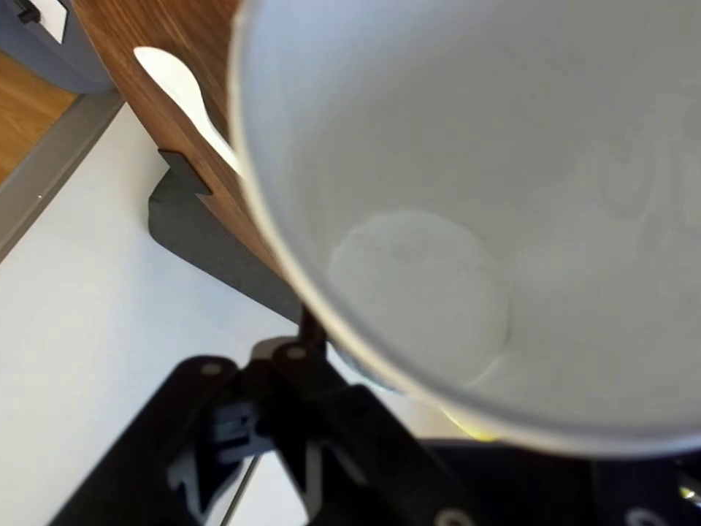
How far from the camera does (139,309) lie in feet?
5.309

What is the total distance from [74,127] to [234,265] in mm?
792

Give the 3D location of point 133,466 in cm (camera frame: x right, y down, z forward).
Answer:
(-3.5, 3.2, 8.3)

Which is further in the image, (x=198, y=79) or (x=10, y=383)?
(x=10, y=383)

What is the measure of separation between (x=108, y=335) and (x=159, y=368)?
0.182m

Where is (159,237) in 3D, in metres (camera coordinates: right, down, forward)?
(-0.601, -0.082, 1.654)

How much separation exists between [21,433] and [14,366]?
7.43 inches

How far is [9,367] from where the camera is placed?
1467 mm

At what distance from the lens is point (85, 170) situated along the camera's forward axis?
1.727 meters

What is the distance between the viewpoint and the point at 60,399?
1.470 metres

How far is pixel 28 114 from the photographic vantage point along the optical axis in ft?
5.895

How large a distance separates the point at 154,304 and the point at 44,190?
52.9 centimetres

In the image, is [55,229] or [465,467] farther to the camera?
[55,229]

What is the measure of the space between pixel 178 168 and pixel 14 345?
1375 millimetres

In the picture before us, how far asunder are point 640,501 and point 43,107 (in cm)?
214.1

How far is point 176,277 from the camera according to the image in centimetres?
168.6

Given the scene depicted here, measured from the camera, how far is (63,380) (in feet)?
4.890

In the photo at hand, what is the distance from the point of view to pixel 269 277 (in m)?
1.549

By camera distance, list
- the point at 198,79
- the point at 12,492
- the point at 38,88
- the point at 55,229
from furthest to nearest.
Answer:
the point at 38,88
the point at 55,229
the point at 12,492
the point at 198,79

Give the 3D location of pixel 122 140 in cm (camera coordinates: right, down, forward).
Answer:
(-78.1, -41.9, 179.3)

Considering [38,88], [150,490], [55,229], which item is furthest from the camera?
[38,88]

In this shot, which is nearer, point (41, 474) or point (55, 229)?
point (41, 474)

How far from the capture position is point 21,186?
5.509 ft
